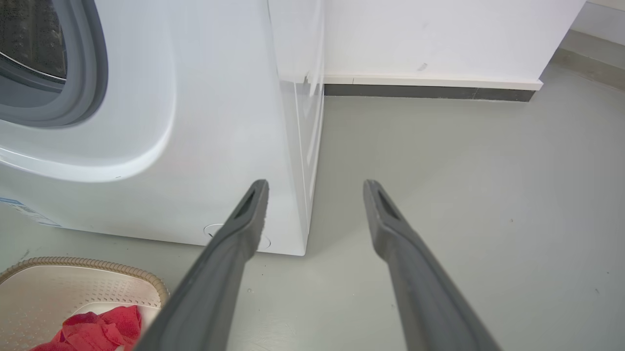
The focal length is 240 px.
what depth is the surface at 558,72 at 85.9 cm
Please report the distance between the lens and the surface at 152,139. 26.6 cm
depth from camera for the surface at 161,203 34.3 cm
I'm checking: the surface at 61,262 further than 20 cm from the camera? yep
